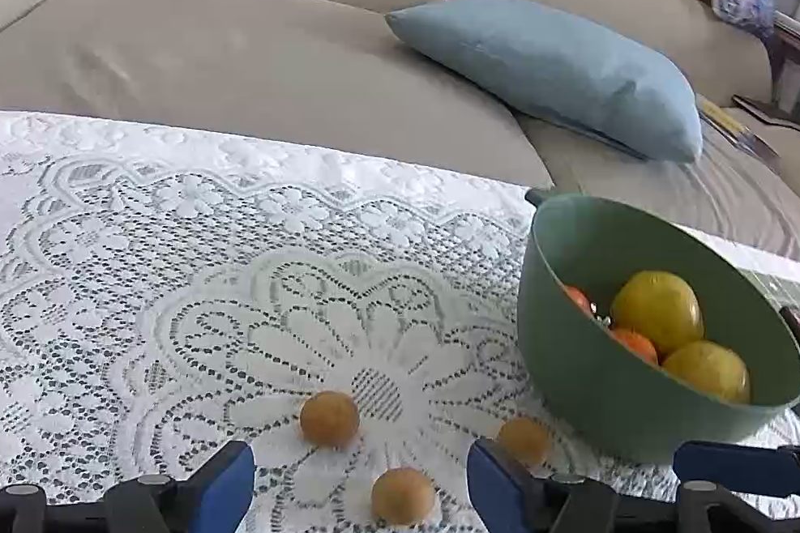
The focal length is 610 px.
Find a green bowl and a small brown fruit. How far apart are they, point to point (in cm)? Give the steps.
Green bowl: pixel (638, 413), depth: about 27.1 cm
Small brown fruit: pixel (327, 420), depth: about 27.1 cm
Offset across the image: about 15.1 cm
Depth offset = 27.1 - 27.1 = 0.0 cm
Distance = sqrt(offset across the image^2 + depth offset^2) = sqrt(15.1^2 + 0.0^2) = 15.1 cm
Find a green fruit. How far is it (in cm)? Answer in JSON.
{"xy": [714, 369], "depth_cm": 30.8}
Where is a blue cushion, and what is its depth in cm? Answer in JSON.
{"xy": [548, 62], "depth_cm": 70.9}
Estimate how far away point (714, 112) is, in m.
1.083
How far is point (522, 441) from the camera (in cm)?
28.6
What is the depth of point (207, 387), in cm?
29.0
